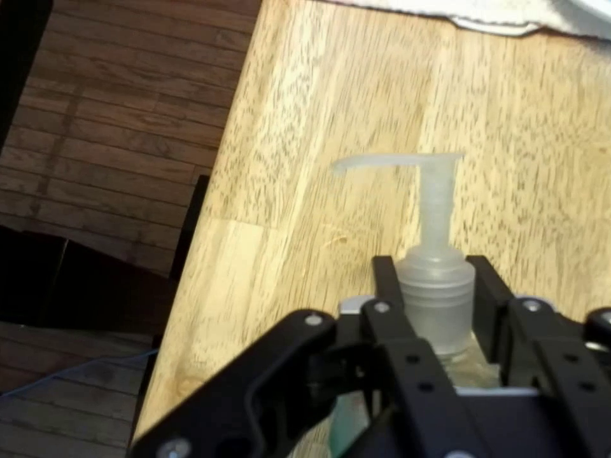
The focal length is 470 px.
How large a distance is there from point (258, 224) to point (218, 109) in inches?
43.98

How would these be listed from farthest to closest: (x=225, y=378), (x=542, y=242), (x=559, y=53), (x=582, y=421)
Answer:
(x=559, y=53)
(x=542, y=242)
(x=225, y=378)
(x=582, y=421)

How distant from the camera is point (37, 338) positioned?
120.3 centimetres

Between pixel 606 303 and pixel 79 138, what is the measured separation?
4.422 feet

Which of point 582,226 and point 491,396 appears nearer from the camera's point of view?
point 491,396

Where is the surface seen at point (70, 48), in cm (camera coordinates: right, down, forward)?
(-65.1, -50.3, 137.0)

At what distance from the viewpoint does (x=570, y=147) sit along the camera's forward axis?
249mm

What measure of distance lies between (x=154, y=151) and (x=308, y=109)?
1.106 m

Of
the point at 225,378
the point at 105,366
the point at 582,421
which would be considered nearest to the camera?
the point at 582,421

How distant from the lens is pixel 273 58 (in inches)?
10.68

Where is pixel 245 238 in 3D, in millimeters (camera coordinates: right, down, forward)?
(-31, 5, 250)

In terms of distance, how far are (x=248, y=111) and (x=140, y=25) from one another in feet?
4.236

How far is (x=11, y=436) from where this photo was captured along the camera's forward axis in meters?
1.162

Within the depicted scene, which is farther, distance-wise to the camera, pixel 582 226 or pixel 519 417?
pixel 582 226

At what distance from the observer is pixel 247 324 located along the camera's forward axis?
0.239m

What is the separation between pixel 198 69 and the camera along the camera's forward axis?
4.365ft

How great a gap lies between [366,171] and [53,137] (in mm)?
1291

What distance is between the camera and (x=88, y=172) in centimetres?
128.7

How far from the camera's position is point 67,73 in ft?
4.442

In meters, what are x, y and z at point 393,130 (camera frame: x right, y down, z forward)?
(0.049, -0.055, 0.257)

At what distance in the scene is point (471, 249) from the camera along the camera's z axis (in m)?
0.240

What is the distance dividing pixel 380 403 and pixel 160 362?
0.545 ft

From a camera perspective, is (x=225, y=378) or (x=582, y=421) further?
(x=225, y=378)
